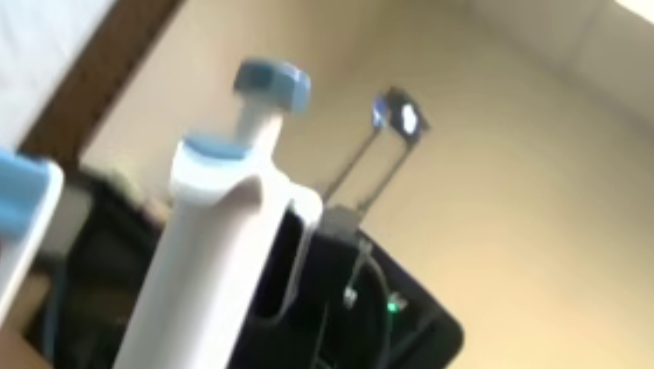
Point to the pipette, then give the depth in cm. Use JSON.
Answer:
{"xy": [181, 353], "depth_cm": 16.4}

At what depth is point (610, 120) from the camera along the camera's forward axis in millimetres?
4627

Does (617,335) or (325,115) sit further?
(325,115)

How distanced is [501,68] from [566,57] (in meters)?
0.390

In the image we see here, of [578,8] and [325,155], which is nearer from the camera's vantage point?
[578,8]

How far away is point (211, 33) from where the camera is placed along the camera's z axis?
3.140m

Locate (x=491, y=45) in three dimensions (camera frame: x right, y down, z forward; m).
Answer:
(0.944, -0.822, 4.747)

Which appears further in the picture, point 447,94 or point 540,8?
point 447,94

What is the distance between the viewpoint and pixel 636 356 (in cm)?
429.1

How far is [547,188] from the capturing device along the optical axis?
4523 mm

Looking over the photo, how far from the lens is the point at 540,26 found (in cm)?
431.6

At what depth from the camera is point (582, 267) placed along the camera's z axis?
440.9 cm

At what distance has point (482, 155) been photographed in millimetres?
4571

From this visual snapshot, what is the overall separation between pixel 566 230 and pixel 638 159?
0.568 meters

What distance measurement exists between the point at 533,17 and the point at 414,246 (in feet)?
4.558

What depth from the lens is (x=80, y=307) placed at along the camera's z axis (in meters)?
1.271

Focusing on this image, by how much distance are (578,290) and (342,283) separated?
14.319 ft

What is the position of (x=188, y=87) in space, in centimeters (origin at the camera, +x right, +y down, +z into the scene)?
(-60.5, -41.9, 323.5)
